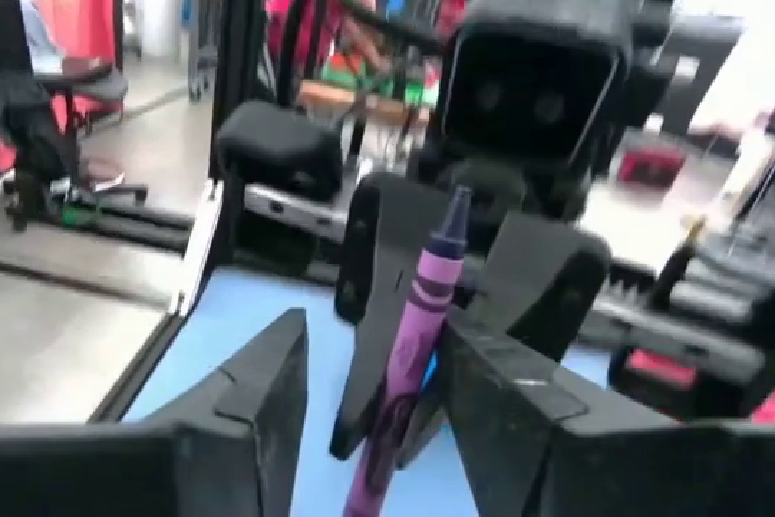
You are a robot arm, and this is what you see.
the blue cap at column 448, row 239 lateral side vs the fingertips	right
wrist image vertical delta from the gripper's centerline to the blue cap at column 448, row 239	up: 0.03m
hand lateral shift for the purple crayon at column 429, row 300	right: 0.01m
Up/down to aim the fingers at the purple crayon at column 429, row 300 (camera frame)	up
